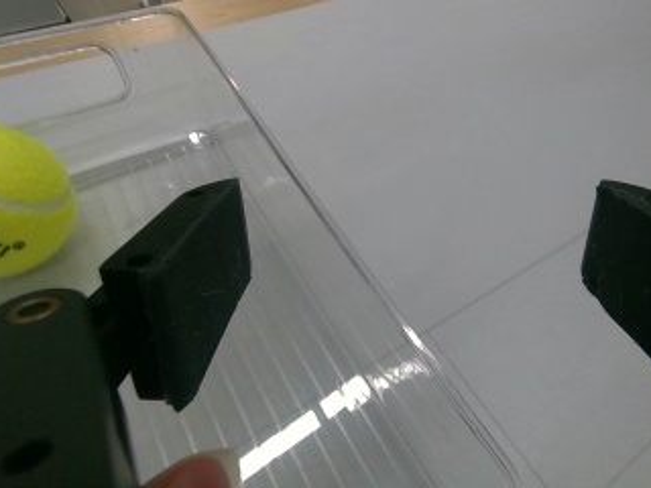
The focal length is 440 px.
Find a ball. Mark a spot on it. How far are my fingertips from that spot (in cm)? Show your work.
Where the fingertips would meet: pixel (408, 225), depth ≈ 10.8 cm
Ball: pixel (3, 198), depth ≈ 16.8 cm
Forward = object depth - fingertip depth = 16.8 - 10.8 = 6.0 cm
Right of the fingertips ≈ -15.3 cm
Down from the fingertips ≈ -1.3 cm
Total distance = sqrt(forward^2 + right^2 + down^2) = sqrt(6.0^2 + (-15.3)^2 + (-1.3)^2) = 16.5 cm
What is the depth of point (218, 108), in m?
0.288
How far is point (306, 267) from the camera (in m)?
0.217
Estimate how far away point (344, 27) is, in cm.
36.2
